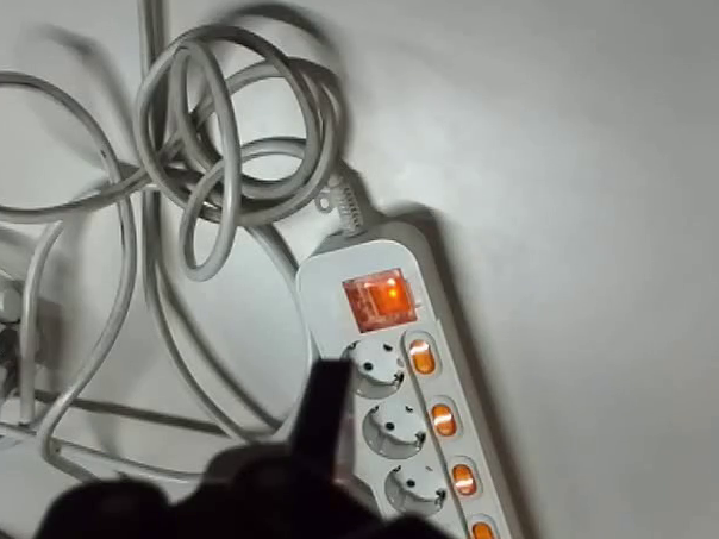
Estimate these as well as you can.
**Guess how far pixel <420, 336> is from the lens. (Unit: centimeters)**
49.7

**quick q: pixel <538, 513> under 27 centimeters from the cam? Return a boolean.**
false

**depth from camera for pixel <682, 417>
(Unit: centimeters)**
51.2

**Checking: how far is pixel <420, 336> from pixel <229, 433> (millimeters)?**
163

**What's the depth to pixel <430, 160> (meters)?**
0.495

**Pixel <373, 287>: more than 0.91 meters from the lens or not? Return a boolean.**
false

